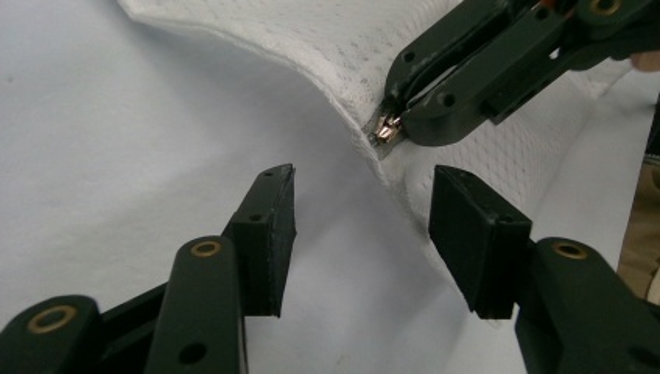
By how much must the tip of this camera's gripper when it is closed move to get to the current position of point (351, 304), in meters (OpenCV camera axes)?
(-0.002, 0.042, 0.015)

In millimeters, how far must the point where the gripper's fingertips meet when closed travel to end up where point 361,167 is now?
40

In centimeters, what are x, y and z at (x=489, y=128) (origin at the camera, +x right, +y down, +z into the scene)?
(8.5, -3.1, 17.9)

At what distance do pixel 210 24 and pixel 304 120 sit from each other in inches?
1.99

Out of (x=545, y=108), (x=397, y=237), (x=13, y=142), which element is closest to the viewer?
(x=13, y=142)

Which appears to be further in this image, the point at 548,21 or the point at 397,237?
the point at 397,237

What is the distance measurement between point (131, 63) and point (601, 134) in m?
0.291

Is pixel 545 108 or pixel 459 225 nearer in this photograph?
pixel 459 225

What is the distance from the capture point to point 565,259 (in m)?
0.065

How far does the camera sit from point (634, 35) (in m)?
0.076

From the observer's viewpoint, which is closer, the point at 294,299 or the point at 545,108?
the point at 294,299

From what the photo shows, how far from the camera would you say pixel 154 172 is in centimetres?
11.8

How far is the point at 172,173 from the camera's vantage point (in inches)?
4.73

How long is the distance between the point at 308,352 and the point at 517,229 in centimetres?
8.1

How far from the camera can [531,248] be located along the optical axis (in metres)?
0.070

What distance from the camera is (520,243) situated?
71 millimetres

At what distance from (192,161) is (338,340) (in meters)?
0.084

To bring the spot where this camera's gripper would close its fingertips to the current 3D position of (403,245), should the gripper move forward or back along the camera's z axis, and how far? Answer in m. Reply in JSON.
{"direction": "forward", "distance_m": 0.032}

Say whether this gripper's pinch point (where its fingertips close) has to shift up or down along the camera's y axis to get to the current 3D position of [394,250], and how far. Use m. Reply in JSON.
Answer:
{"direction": "down", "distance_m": 0.024}

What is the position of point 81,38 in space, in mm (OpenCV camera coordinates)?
(-93, -56, 125)

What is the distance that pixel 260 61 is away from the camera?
0.482ft

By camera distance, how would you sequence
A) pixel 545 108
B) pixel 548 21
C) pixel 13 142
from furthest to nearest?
pixel 545 108
pixel 13 142
pixel 548 21

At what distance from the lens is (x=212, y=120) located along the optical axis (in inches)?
5.21

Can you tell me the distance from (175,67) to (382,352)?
13.6cm

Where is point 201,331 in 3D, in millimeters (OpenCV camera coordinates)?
(-19, 21, 50)

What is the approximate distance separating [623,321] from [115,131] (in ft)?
0.470

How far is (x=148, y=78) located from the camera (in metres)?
0.129
